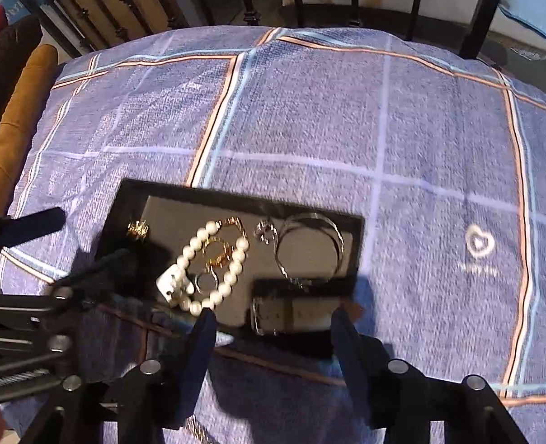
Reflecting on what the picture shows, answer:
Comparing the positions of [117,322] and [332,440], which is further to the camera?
[117,322]

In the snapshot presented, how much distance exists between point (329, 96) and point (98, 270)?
0.779ft

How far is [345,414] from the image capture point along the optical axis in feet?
0.517

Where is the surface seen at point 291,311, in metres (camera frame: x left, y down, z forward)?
(-0.010, 0.046, 0.139)

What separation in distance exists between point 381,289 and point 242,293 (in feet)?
0.338

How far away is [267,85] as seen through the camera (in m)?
0.262

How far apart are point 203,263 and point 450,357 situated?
0.681 ft

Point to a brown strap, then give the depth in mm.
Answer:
(296,313), 139 mm

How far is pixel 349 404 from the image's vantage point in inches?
6.32

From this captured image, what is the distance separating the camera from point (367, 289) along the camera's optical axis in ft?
0.627

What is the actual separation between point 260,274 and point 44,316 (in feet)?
0.500

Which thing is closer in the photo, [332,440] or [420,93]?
[332,440]

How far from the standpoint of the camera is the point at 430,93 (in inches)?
8.85

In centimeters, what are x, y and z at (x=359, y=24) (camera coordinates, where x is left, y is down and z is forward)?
(-16.8, -39.0, 42.6)

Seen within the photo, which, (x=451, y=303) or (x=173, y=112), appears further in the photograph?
(x=173, y=112)

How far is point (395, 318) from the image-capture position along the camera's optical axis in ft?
0.587

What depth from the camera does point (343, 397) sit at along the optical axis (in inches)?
6.45

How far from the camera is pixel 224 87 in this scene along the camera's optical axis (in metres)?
0.270
